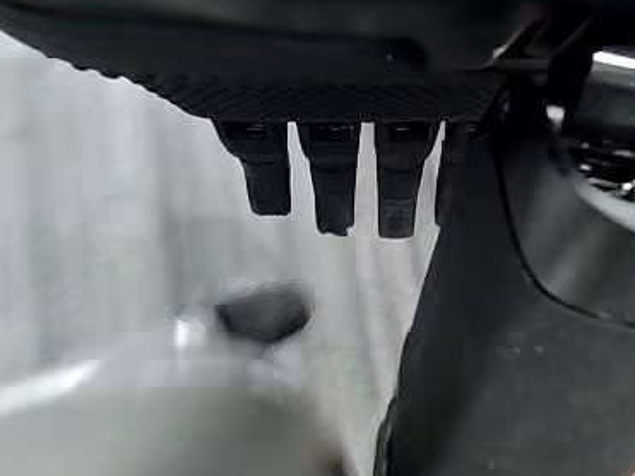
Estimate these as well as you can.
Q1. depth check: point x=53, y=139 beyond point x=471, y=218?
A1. Yes.

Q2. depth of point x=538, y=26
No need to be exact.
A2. Approximately 5 centimetres.

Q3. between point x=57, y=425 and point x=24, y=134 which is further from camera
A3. Point x=24, y=134 is deeper.

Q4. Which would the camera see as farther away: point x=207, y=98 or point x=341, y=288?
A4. My answer is point x=341, y=288.

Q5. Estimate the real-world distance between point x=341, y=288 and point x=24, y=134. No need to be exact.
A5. They're about 37 centimetres apart.

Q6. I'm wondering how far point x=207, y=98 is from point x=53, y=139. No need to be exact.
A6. Somewhere around 55 centimetres.

